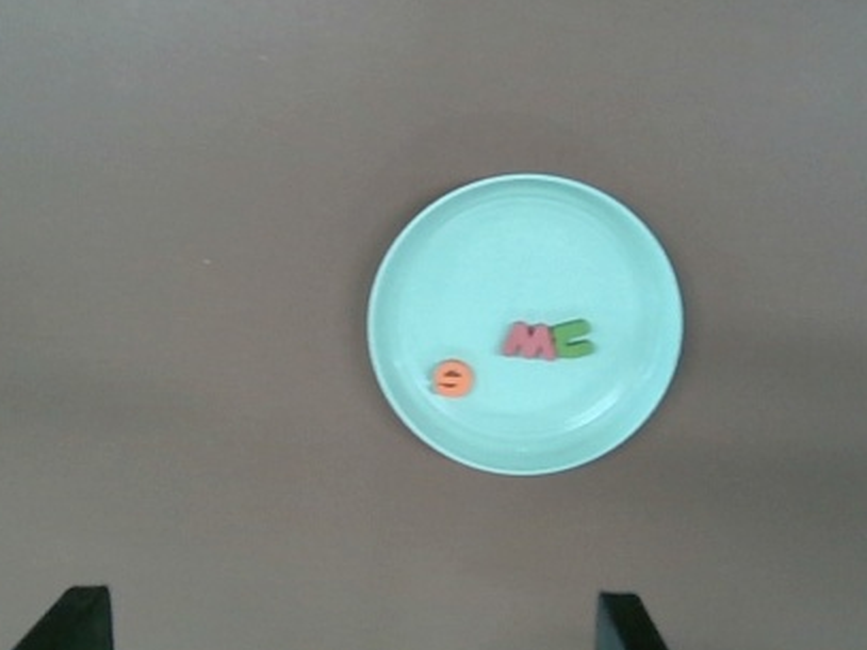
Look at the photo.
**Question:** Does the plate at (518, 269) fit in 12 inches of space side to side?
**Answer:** yes

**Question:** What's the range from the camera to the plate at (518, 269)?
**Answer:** about 21.1 inches

